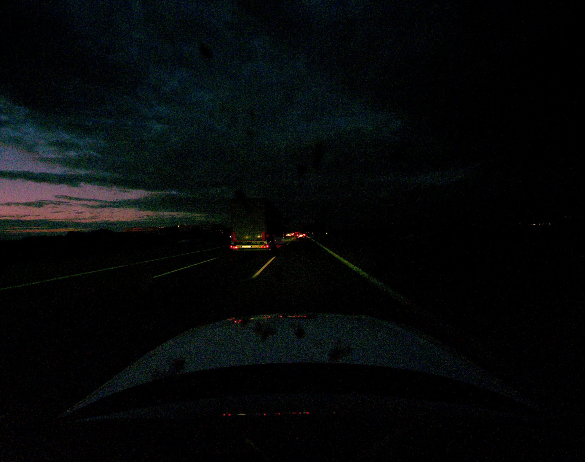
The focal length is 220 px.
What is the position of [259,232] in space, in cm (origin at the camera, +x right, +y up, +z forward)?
(-236, -20, 1407)

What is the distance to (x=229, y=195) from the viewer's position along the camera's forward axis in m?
14.1

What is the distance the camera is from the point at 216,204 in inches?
543

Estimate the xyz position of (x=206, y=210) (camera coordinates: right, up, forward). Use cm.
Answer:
(-571, 120, 1382)

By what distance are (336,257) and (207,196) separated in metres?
8.72

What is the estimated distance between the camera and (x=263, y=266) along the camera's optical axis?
9938mm

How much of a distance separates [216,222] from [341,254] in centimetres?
827

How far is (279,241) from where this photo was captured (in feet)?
81.9

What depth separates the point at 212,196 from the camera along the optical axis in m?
13.8

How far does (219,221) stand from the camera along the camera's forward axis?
13.9 m

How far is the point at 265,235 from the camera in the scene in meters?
14.6

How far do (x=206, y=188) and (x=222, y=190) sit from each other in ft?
3.03

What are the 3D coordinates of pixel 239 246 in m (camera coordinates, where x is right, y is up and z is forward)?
(-3.95, -1.13, 15.05)

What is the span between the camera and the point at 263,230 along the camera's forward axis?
13.9 m

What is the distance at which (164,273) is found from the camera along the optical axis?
8.71m
